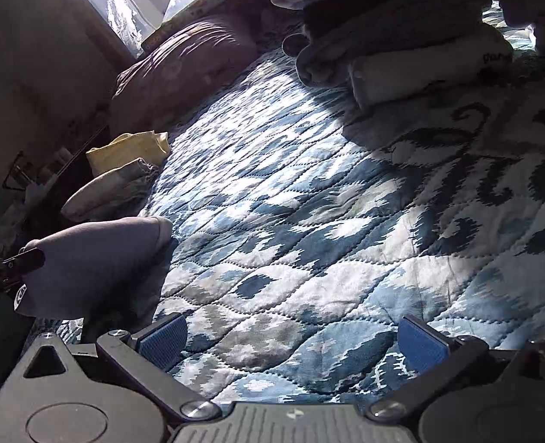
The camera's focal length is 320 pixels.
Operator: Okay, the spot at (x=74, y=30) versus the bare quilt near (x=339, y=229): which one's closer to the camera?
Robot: the bare quilt near (x=339, y=229)
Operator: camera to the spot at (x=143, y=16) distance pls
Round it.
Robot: 143 cm
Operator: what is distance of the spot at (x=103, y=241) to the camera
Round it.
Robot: 34 cm
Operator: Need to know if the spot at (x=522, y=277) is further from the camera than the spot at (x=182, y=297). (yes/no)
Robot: no
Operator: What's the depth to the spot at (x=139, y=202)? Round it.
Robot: 67 cm
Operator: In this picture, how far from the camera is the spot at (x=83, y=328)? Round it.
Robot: 39 cm
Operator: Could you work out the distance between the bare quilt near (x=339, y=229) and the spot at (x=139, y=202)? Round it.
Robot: 55 cm
